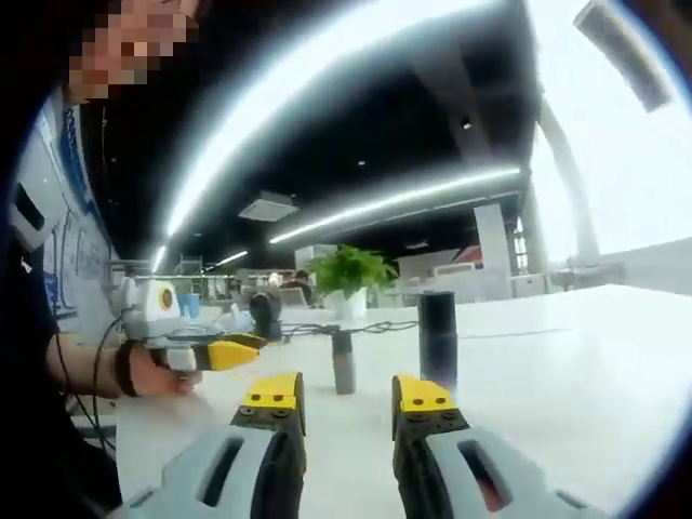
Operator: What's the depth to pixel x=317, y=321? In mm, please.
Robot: 887 mm
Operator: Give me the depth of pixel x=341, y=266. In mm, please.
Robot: 900 mm
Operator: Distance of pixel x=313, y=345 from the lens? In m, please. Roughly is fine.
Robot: 0.53 m
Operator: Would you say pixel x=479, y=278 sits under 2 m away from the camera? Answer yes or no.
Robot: yes
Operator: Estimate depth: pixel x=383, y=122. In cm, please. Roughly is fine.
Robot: 221 cm
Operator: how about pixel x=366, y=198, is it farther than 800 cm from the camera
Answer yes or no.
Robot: no
